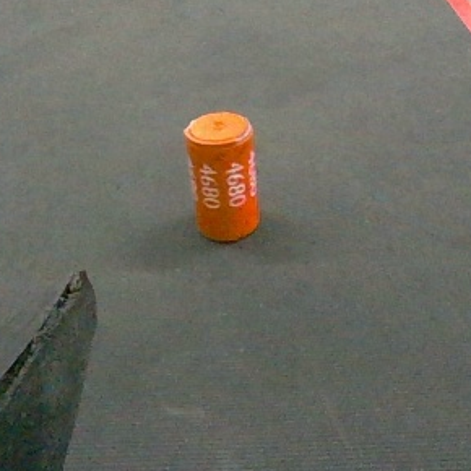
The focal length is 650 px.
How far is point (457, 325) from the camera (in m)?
0.378
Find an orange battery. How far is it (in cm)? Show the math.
Pixel: (220, 138)
Opposite edges: (216, 114), (234, 241)
Span in pixels = sqrt((234 - 216)**2 + (241 - 114)**2) = 128 px
Actual span ~ 8.7 cm
Depth = focal length * actual span / span in pixels = 650 * 8.7 / 128 = 44.2 cm
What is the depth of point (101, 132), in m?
0.586
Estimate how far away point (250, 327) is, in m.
0.382
